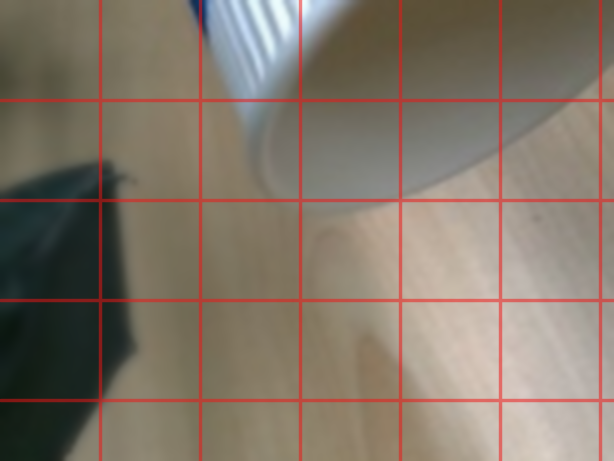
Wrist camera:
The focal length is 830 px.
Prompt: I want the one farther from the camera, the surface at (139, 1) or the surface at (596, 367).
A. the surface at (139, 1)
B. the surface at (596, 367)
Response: A. the surface at (139, 1)

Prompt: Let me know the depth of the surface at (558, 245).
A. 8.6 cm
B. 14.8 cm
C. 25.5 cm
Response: C. 25.5 cm

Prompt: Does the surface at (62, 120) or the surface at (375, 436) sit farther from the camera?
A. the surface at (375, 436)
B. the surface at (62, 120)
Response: B. the surface at (62, 120)

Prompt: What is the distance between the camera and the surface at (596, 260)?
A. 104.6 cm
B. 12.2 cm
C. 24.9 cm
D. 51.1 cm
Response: C. 24.9 cm

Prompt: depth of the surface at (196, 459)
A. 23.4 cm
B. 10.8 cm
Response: A. 23.4 cm

